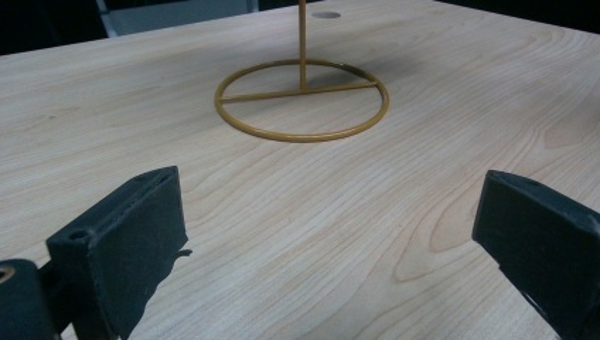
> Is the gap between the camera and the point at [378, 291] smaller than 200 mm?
yes
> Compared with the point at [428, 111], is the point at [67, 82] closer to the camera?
no
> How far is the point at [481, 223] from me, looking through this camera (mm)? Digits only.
90
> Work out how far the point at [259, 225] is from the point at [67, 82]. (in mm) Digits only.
284
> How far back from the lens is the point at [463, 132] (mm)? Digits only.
239
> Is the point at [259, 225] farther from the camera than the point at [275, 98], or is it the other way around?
point at [275, 98]
